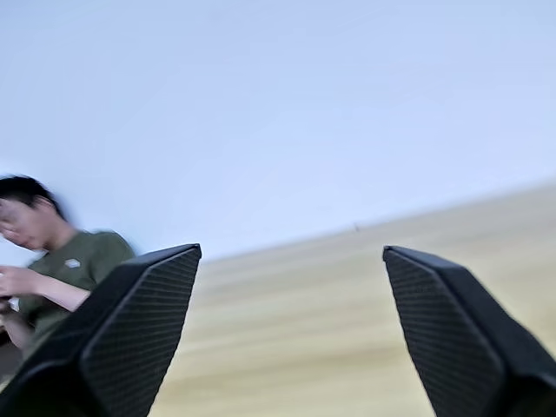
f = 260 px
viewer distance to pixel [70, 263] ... 810 millimeters
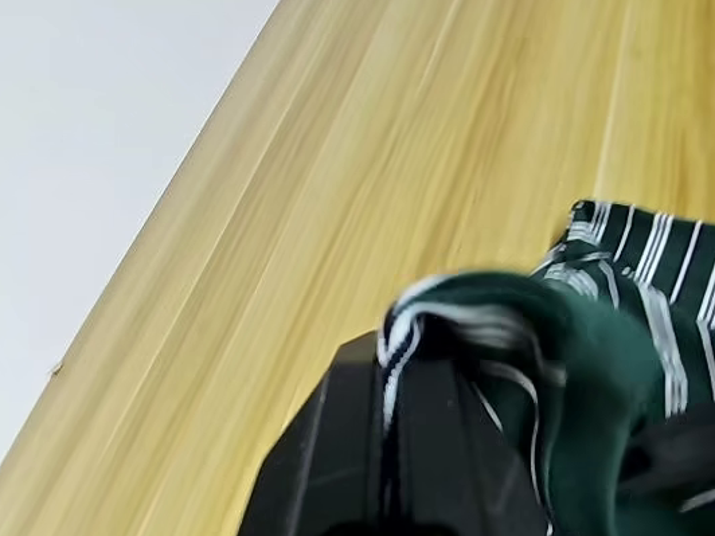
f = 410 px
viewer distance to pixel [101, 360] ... 576 millimeters
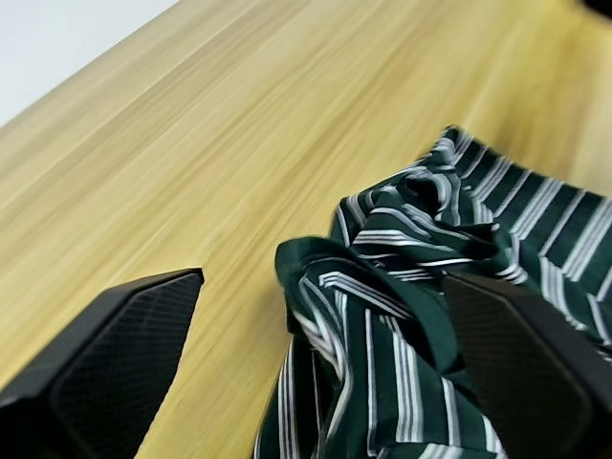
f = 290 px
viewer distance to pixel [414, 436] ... 145 millimeters
